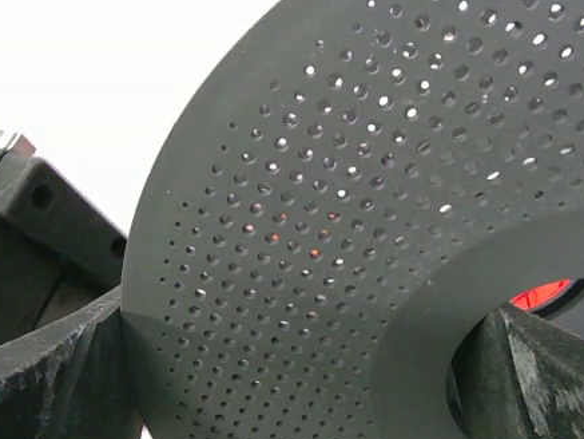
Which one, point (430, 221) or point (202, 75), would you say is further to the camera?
point (202, 75)

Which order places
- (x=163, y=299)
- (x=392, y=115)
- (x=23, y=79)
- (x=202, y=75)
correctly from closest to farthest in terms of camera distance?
(x=392, y=115), (x=163, y=299), (x=23, y=79), (x=202, y=75)

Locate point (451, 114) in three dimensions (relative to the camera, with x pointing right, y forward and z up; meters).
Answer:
(0.025, 0.082, 0.017)

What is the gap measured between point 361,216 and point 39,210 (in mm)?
112

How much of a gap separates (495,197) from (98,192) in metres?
0.72

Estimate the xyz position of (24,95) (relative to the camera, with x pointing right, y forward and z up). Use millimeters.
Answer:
(-338, 682, 157)

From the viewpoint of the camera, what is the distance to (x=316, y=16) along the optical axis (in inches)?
3.11

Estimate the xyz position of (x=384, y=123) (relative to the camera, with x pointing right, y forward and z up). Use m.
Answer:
(0.015, 0.084, 0.015)

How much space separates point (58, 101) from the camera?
697 millimetres

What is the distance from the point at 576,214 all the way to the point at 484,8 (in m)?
0.04

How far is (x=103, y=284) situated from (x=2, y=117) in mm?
594

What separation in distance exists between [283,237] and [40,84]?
0.69 m

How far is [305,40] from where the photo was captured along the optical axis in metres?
0.08

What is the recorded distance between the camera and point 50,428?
0.277ft

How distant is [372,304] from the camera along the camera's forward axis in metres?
0.10

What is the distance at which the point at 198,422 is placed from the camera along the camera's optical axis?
11.6 cm

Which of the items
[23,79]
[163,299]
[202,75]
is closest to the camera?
[163,299]

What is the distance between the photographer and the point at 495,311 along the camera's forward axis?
0.342 ft

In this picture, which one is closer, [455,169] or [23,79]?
[455,169]

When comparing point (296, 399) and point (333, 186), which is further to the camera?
point (296, 399)

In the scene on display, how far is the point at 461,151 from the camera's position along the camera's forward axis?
0.275ft

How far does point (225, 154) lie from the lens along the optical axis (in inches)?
3.57
